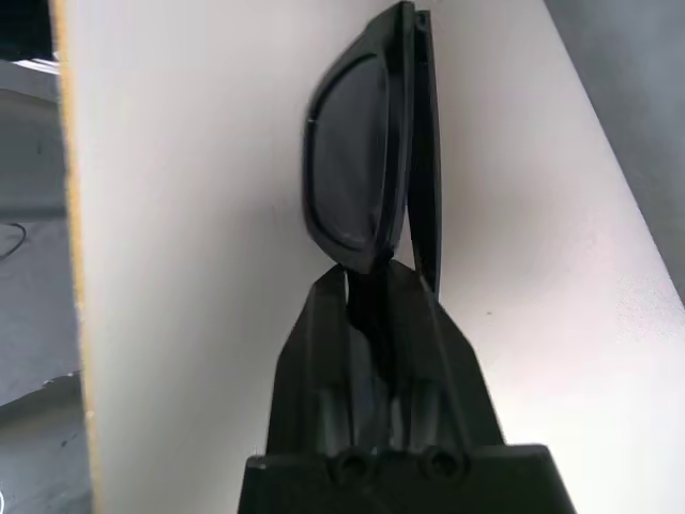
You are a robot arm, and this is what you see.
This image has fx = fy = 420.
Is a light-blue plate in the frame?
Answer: no
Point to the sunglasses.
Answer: (358, 162)
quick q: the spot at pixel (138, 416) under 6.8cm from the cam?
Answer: no
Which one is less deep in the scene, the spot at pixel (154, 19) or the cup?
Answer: cup not found
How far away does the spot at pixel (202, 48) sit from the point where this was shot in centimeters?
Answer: 14.2cm
